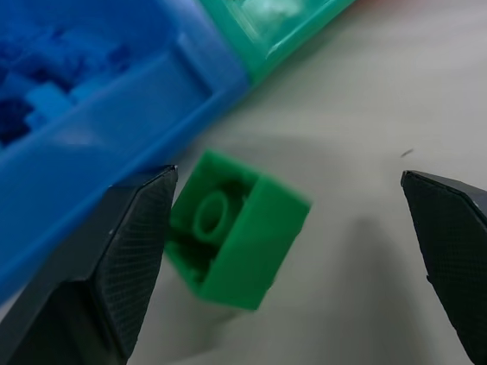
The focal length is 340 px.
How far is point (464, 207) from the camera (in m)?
0.07
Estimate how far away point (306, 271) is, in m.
0.11
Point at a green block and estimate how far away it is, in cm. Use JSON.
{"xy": [236, 220], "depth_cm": 9.2}
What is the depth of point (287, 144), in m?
0.14
